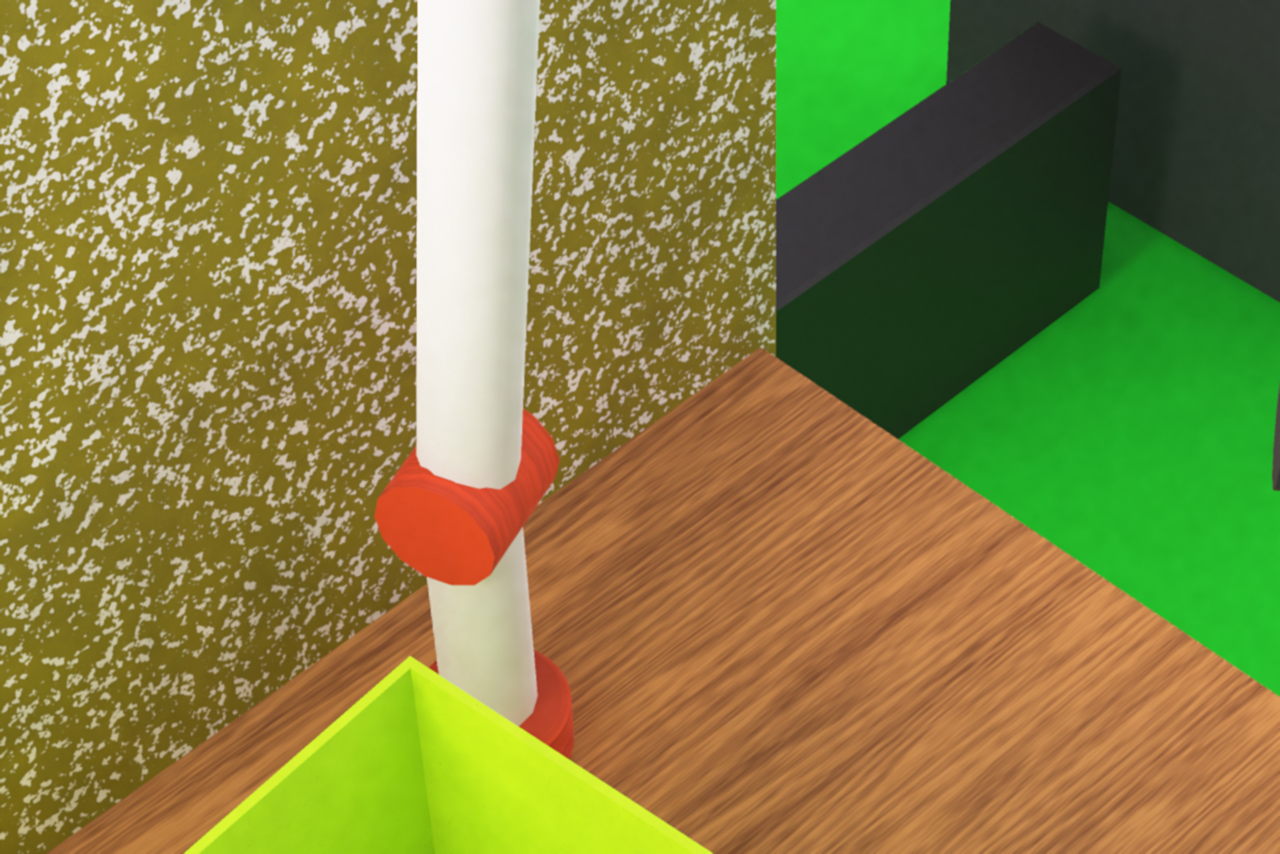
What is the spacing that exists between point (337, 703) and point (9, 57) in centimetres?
42.6

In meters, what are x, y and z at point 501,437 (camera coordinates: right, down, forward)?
(-0.057, 0.004, 1.249)

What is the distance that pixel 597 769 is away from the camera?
141.0cm

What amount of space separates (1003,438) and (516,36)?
1.568m

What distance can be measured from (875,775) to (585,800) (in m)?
0.242

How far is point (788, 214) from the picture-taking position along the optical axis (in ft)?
7.989

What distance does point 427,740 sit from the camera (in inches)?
49.70

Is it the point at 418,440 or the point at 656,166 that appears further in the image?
the point at 656,166

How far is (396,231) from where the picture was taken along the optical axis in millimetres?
1338

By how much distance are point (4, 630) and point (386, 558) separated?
0.228m

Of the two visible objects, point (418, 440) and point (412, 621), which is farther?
point (412, 621)

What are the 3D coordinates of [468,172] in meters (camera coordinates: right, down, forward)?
(-0.064, -0.095, 1.134)

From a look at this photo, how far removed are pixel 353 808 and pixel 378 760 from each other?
2.2 cm

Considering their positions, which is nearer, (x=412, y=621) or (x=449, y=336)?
(x=449, y=336)

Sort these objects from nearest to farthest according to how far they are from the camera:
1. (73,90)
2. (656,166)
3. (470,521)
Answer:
1. (73,90)
2. (470,521)
3. (656,166)

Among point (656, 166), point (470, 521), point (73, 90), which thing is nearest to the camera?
point (73, 90)

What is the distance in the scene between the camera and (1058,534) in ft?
8.305

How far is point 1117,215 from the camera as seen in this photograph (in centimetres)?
280.9

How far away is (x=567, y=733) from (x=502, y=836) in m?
0.135

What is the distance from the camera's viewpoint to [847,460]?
5.068 ft

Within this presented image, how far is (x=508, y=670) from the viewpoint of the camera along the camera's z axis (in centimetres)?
135.5

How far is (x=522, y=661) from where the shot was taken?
1360mm

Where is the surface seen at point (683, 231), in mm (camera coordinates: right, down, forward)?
(21, -96, 1498)
